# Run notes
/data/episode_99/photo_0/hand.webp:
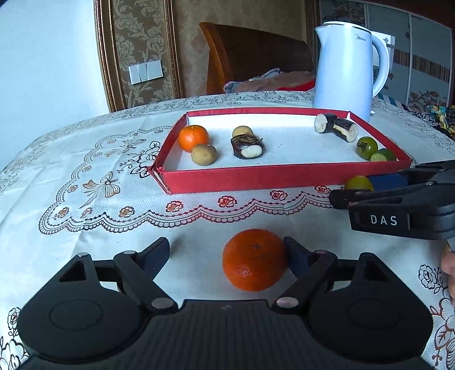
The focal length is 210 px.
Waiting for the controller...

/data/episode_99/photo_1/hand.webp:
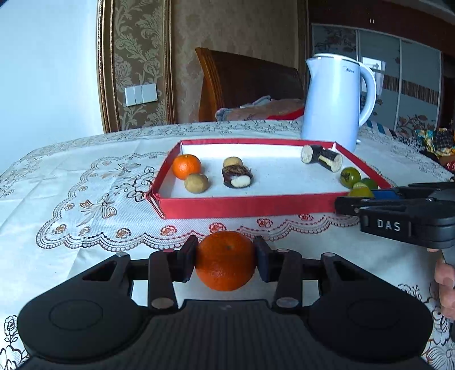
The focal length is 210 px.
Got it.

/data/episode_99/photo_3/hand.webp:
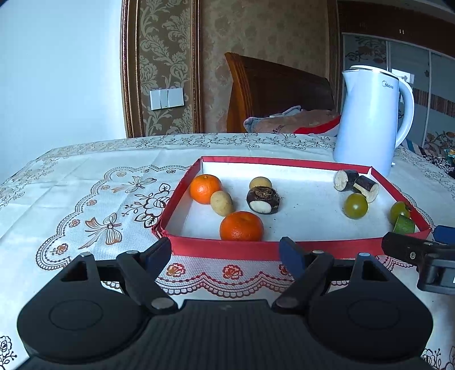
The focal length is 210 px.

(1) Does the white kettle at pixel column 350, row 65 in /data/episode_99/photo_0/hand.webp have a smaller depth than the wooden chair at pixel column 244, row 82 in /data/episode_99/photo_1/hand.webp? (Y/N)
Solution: Y
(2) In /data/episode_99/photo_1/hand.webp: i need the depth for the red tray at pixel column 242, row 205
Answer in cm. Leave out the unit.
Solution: 22.8
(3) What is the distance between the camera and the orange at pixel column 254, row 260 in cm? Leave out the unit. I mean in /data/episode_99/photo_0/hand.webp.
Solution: 12.0
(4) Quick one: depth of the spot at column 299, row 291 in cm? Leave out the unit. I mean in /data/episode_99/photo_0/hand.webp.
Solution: 6.6
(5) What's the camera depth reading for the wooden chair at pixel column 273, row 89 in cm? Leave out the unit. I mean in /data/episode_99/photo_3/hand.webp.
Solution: 135.0
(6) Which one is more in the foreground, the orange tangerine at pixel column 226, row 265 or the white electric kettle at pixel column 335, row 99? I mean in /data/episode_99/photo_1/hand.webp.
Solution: orange tangerine
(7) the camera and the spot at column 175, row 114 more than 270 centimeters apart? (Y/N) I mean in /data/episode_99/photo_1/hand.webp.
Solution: N
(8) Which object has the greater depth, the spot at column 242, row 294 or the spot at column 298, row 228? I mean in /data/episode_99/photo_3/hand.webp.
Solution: spot at column 298, row 228
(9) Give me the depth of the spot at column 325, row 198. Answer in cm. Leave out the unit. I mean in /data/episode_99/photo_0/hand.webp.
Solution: 20.5
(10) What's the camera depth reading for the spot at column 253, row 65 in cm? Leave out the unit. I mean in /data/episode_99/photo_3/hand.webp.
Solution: 119.9
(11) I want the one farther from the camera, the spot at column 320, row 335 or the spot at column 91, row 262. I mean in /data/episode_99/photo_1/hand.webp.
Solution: spot at column 91, row 262
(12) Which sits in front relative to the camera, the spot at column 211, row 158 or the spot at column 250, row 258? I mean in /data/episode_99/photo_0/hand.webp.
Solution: spot at column 250, row 258
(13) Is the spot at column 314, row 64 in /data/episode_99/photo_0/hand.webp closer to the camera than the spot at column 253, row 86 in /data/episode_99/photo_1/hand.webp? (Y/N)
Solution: N
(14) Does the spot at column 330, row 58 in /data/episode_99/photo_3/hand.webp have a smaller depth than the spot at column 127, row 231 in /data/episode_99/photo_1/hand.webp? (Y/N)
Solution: N
